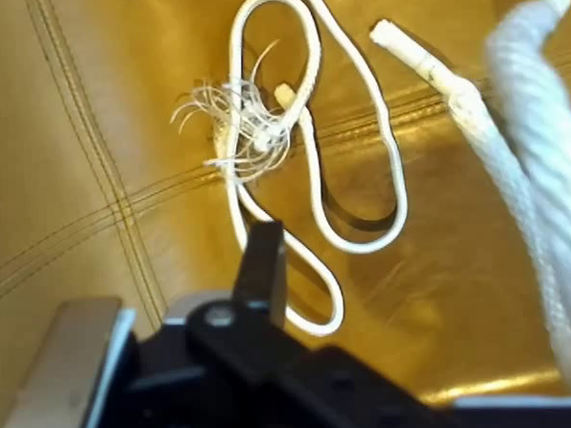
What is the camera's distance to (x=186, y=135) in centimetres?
44.2

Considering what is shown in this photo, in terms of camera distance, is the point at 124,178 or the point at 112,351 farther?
the point at 124,178

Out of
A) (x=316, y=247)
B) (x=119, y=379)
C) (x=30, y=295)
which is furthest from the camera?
(x=316, y=247)

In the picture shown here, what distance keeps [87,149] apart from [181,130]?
0.056 metres

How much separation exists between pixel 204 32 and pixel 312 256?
6.05 inches

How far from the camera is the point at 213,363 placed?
112 millimetres

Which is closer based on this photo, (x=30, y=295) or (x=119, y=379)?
(x=119, y=379)

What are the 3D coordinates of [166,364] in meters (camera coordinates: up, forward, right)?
(-0.023, 0.114, -0.018)

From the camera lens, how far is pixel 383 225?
17.43 inches

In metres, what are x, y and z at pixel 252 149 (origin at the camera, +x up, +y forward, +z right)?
(0.040, 0.438, -0.020)

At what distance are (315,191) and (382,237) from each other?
52mm

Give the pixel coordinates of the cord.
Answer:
(392, 147)

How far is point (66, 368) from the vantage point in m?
0.107

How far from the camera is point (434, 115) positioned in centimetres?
41.8

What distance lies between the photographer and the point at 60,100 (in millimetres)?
413

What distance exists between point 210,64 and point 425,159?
0.143 metres

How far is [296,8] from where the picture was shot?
0.408 metres

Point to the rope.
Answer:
[570,200]

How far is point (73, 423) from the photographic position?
95mm
